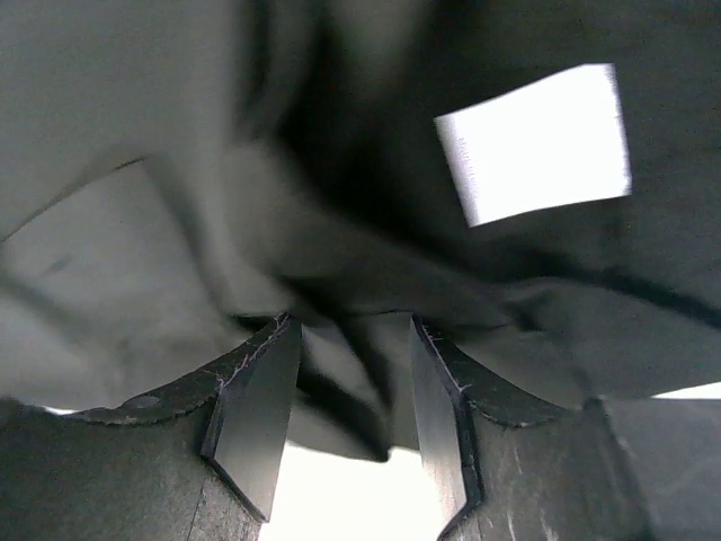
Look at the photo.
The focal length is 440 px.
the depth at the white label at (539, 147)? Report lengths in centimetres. The camera is 10.3 centimetres from the white label at (539, 147).
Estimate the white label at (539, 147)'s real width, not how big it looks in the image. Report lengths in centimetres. About 3.9 centimetres.
